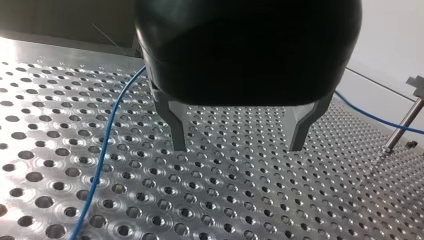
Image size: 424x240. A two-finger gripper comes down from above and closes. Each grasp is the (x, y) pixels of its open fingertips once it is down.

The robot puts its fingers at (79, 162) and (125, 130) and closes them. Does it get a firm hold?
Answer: No

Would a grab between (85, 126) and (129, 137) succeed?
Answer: Yes

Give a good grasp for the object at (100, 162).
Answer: [[87, 132], [124, 140]]

